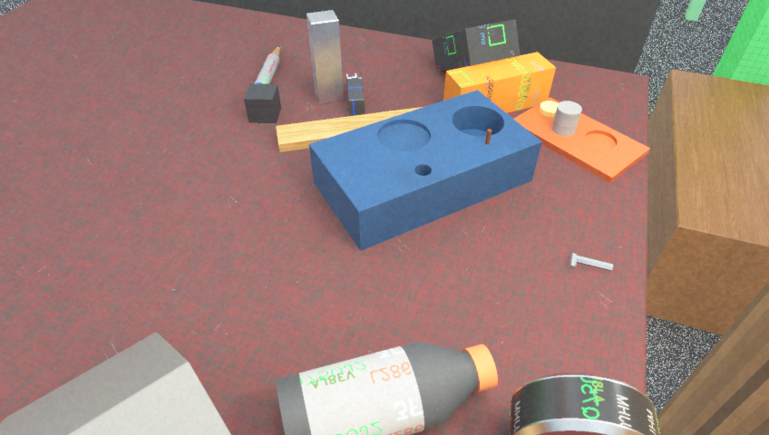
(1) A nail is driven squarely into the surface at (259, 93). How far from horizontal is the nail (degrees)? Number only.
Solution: 90
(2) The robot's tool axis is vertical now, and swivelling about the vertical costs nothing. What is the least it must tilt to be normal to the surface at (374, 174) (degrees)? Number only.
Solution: 0
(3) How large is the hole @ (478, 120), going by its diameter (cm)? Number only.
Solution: 5.3
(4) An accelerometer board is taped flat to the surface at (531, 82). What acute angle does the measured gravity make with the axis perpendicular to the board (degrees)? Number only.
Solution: 90
